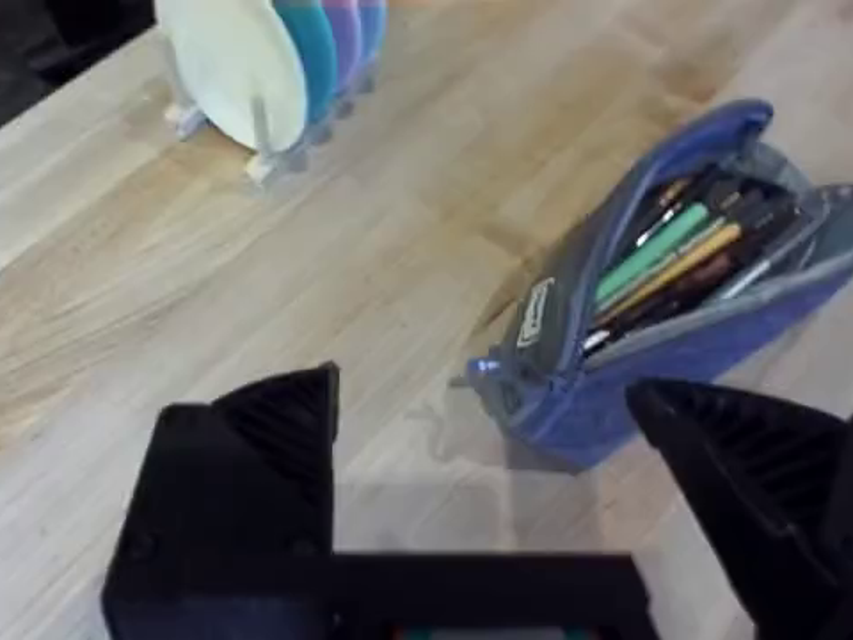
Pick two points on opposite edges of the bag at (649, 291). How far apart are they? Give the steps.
True size ~ 23.6 cm
Edges: (488, 413), (804, 176)
Size in the image = sqrt((804 - 488)**2 + (413 - 176)**2) = 395 px
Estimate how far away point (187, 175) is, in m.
0.42
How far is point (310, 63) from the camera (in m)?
0.35
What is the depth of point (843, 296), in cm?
39.7
